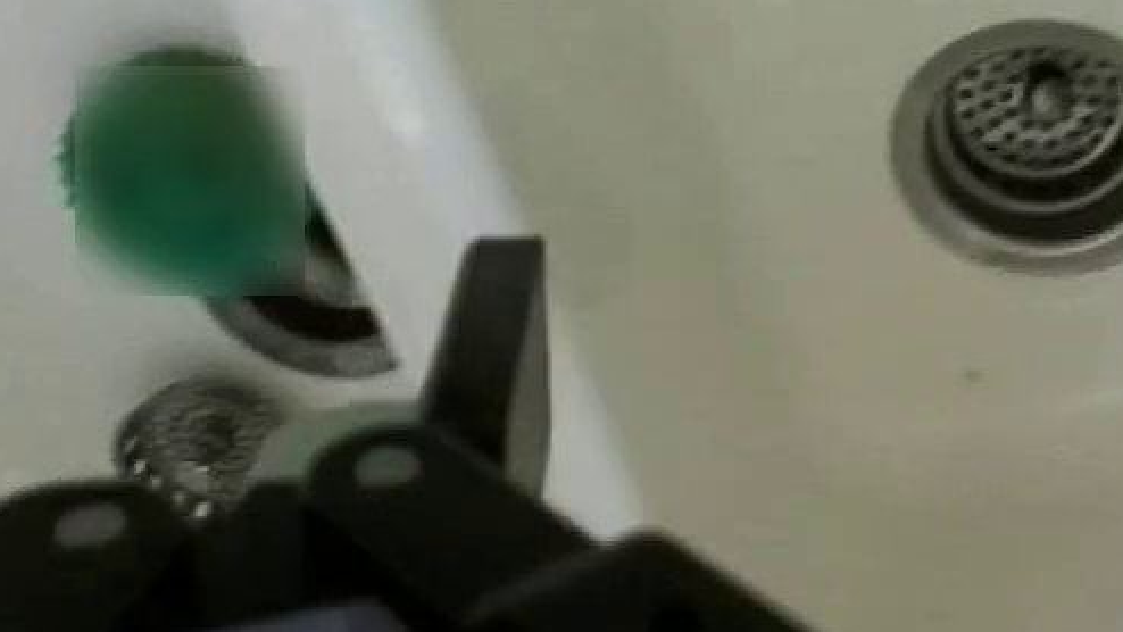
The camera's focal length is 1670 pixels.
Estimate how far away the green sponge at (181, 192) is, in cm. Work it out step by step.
Physical size ≈ 10.1 cm
Opposite edges: (181, 48), (181, 292)
Size in the image = 292 - 48 = 244 px
Distance from the camera = focal length * physical size / size in the image = 1670 * 10.1 / 244 = 69.1 cm
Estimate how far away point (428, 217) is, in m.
0.480
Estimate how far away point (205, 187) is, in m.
0.657
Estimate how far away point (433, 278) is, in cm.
49.1
